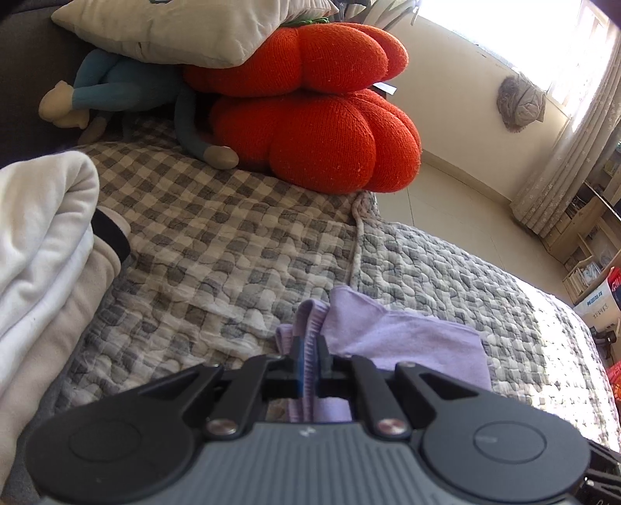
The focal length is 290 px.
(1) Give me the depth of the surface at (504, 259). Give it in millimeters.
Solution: approximately 1360 millimeters
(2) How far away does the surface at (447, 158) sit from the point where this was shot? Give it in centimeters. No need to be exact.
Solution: approximately 192 centimeters
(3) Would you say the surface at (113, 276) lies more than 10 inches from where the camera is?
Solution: no
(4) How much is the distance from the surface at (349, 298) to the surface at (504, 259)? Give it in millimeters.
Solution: approximately 1577 millimeters
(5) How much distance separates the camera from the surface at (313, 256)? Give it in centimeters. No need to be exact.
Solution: approximately 30 centimeters
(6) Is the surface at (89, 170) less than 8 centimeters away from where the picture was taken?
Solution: no
